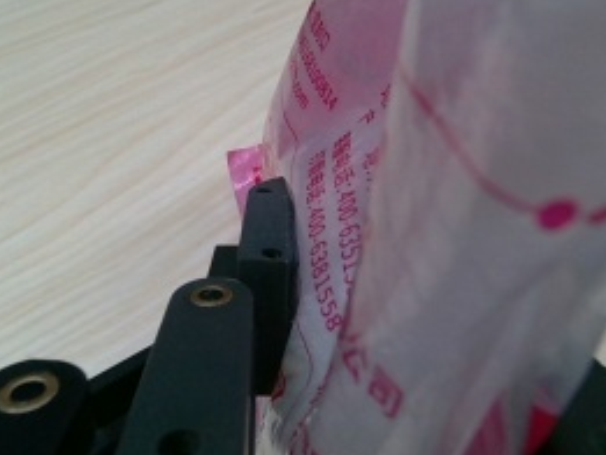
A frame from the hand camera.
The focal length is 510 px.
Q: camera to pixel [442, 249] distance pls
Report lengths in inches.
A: 2.1 in
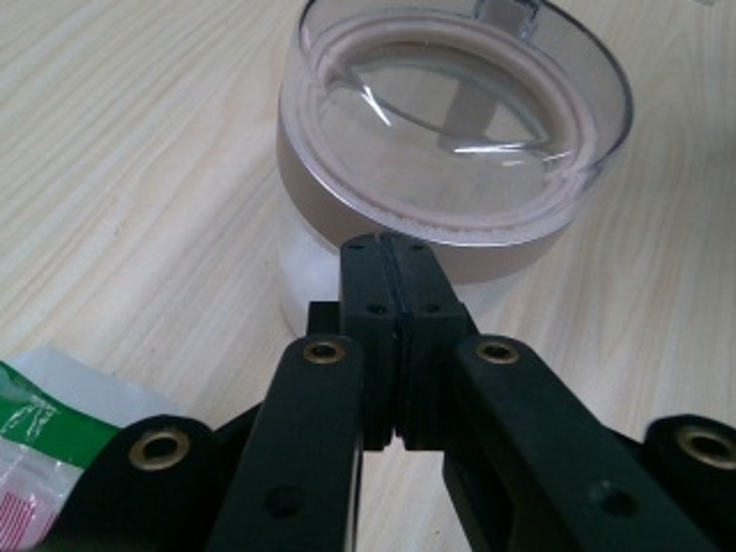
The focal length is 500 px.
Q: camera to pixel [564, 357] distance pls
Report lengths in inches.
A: 7.9 in
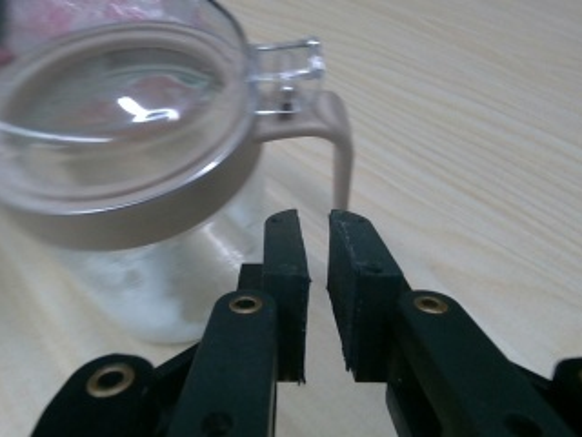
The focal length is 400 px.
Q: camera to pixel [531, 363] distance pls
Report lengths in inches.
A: 6.3 in
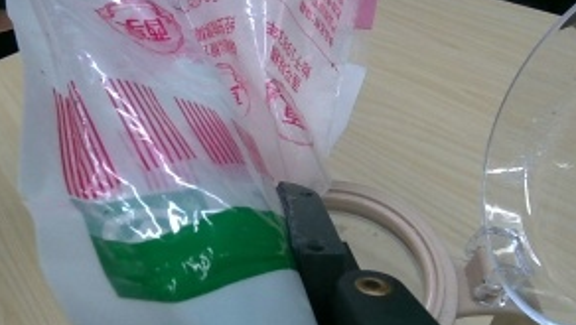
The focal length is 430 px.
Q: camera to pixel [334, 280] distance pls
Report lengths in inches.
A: 3.1 in
